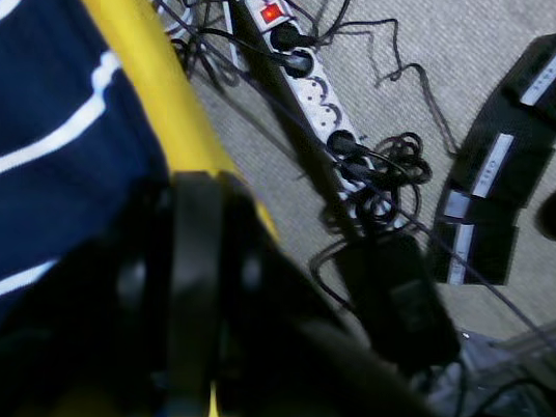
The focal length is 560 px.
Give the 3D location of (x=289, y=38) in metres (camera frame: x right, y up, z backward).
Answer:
(0.012, 0.238, -0.819)

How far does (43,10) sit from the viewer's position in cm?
13.5

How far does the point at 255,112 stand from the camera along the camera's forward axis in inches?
35.24

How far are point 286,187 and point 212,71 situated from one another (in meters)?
0.219

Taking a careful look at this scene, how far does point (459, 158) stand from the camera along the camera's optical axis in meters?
0.949

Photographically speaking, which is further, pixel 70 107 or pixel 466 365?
pixel 466 365

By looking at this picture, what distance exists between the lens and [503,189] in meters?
0.922

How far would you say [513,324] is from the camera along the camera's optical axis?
0.997 metres

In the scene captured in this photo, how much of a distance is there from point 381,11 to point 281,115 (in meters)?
0.207

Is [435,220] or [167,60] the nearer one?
[167,60]

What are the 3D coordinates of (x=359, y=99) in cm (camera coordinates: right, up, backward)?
(11.9, 16.9, -91.8)

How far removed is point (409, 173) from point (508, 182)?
14.5 cm

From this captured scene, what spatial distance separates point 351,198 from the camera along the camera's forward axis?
0.877 metres

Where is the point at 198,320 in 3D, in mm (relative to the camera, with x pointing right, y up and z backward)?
(-14, -19, -94)

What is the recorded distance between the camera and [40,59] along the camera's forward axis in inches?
5.42

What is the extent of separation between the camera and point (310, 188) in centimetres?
93.3

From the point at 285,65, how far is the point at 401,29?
0.199 meters

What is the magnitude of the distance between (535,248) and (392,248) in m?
0.257

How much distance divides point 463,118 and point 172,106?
0.844m

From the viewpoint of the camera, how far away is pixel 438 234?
95.1 centimetres

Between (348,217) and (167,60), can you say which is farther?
(348,217)
